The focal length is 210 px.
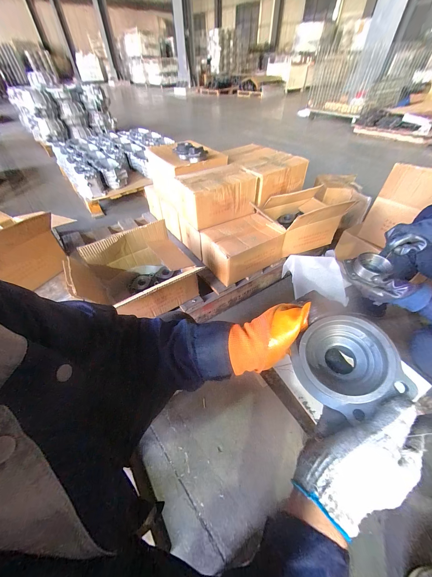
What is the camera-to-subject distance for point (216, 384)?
0.817 meters

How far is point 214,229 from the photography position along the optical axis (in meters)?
0.972

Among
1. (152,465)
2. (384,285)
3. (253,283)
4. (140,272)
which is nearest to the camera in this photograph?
(384,285)

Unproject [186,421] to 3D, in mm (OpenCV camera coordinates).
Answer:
(-102, 454, 733)

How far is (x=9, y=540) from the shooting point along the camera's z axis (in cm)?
12.6

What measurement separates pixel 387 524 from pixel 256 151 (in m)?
1.511

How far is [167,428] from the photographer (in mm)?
721

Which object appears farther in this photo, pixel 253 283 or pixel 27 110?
pixel 27 110

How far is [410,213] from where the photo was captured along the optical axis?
856mm

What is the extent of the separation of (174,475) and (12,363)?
69.2cm

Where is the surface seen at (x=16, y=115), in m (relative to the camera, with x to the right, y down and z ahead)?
(-1.710, -1.485, 1.843)

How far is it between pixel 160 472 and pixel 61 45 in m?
2.683

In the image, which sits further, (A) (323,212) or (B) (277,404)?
(A) (323,212)

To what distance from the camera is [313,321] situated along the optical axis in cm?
24.4

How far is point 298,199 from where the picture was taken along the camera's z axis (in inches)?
42.47

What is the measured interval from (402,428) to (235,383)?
2.193ft

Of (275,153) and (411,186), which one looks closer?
(411,186)

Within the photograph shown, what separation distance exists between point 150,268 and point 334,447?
858mm

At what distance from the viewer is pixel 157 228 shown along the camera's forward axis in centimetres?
83.1

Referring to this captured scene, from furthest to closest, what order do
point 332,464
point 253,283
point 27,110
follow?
point 27,110 → point 253,283 → point 332,464

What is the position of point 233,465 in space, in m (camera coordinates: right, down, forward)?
(0.053, 0.540, 0.654)

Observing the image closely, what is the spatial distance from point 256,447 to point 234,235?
0.784 meters

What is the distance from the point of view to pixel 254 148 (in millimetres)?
1193
